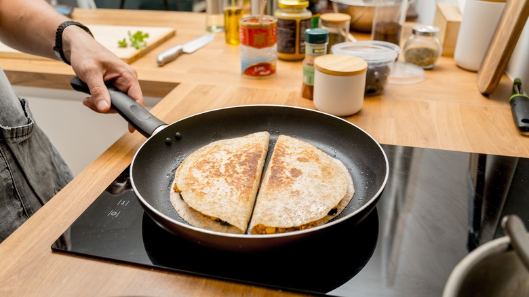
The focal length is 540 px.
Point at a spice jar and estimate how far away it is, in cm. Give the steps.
Location: (311, 54)
Edges: (304, 97), (319, 28)
Apparent span = √((319 − 304)² + (97 − 28)²) = 71 px
True span ≈ 10.8 cm
Distance from the camera = focal length × true span / apparent span = 540 × 10.8 / 71 = 82.1 cm
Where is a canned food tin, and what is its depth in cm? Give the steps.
Location: (258, 47)
Edges: (258, 17), (258, 78)
Apparent span = 78 − 17 = 61 px
True span ≈ 10.0 cm
Distance from the camera = focal length × true span / apparent span = 540 × 10.0 / 61 = 88.5 cm
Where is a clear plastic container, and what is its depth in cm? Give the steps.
Location: (374, 60)
Edges: (344, 42), (388, 77)
Apparent span = √((388 − 344)² + (77 − 42)²) = 56 px
True span ≈ 9.0 cm
Distance from the camera = focal length × true span / apparent span = 540 × 9.0 / 56 = 86.8 cm
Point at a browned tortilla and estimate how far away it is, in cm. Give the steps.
Location: (301, 186)
Edges: (249, 227), (340, 162)
Apparent span = √((340 − 249)² + (227 − 162)²) = 112 px
True span ≈ 13.0 cm
Distance from the camera = focal length × true span / apparent span = 540 × 13.0 / 112 = 62.7 cm
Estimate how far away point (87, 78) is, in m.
0.714
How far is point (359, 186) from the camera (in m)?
0.653
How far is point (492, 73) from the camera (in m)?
0.822
